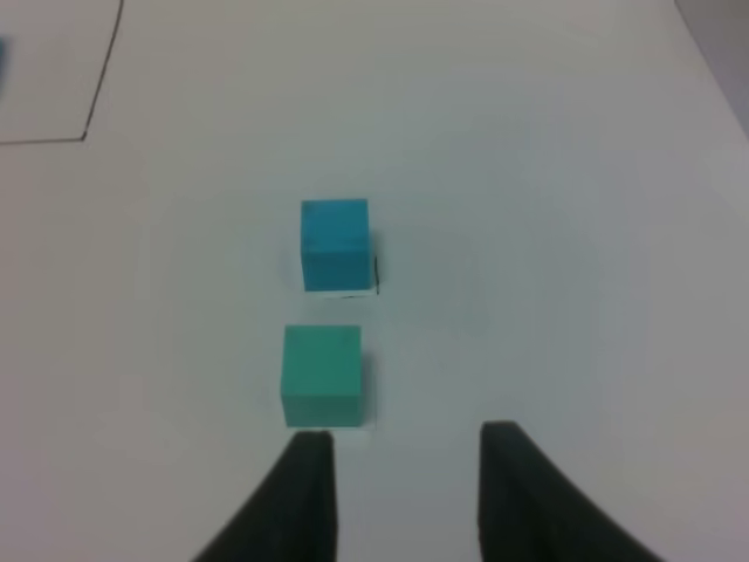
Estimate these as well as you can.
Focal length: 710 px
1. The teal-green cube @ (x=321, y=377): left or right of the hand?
left
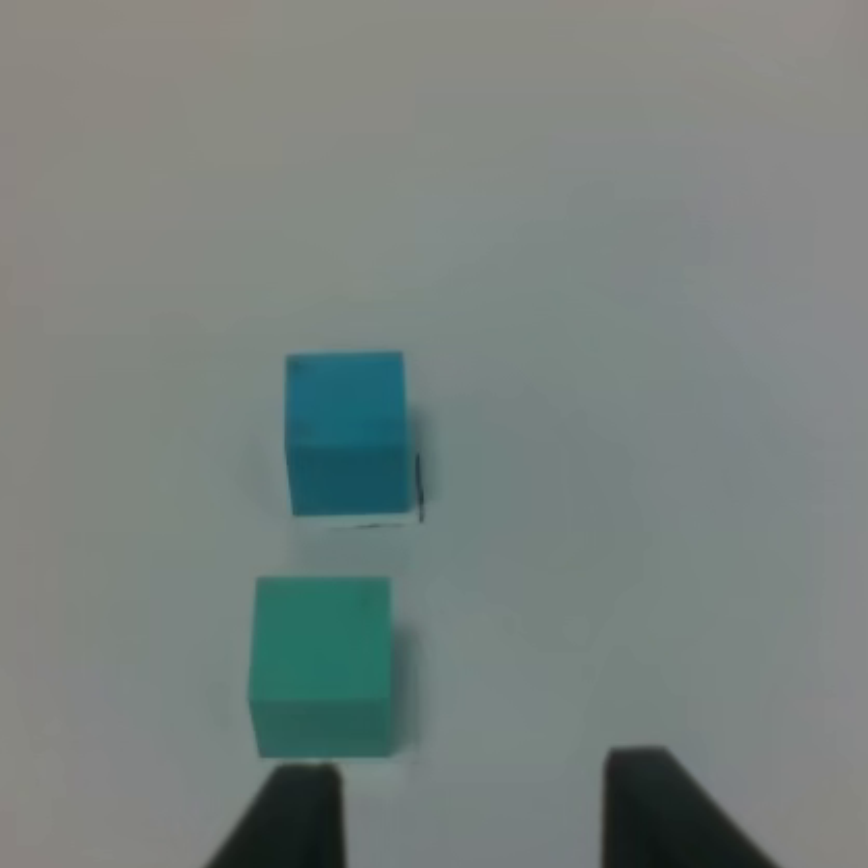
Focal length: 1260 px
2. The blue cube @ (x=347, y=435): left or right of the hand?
left
